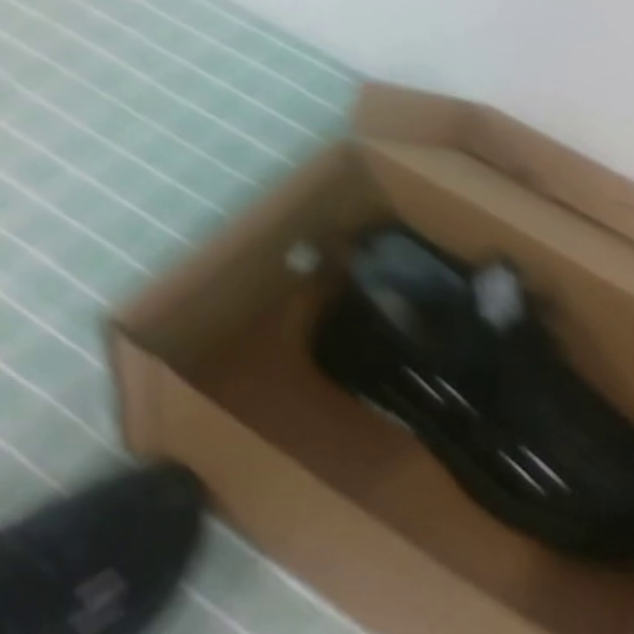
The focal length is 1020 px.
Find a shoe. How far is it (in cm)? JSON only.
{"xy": [438, 341], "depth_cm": 64.0}
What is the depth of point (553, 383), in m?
0.626
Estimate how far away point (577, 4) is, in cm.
67.5
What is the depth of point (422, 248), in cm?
66.1
